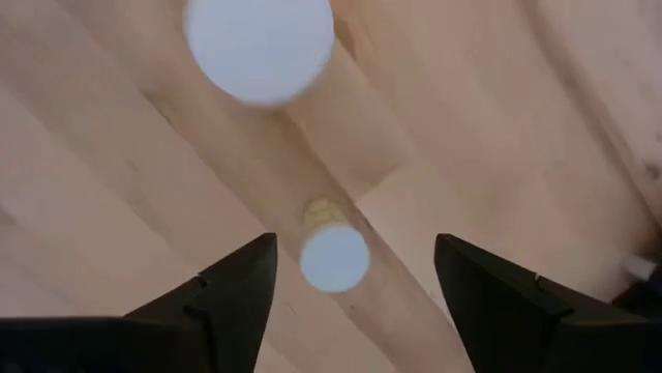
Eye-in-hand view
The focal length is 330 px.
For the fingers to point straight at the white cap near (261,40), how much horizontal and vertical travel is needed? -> 30 mm to the left; 62 mm up.
